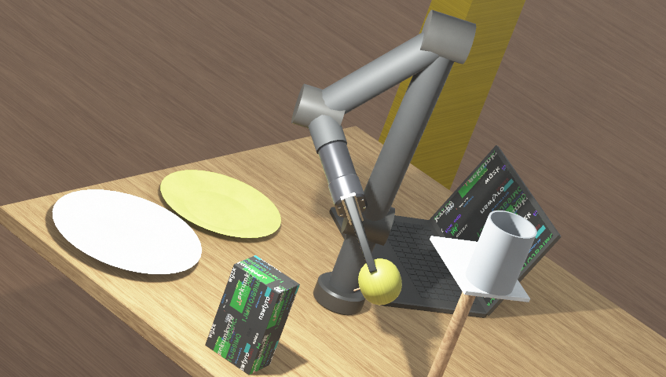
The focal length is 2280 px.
[INFO] the plate @ column 126, row 232 z distance from camera: 13 ft
[INFO] the mug @ column 500, row 253/pixel column 279, row 224 farther from lens: Pixel column 279, row 224
[INFO] deeper of the box @ column 252, row 314 and pixel column 164, row 142: Pixel column 164, row 142
[INFO] pixel column 506, row 307 z distance from camera: 14 ft
[INFO] camera range to pixel column 659, row 279: 20 ft
[INFO] pixel column 117, row 127 observed depth: 19 ft
[INFO] distance from camera to pixel column 558, row 304: 14 ft
[INFO] pixel column 266, row 268 depth from viewpoint: 12 ft
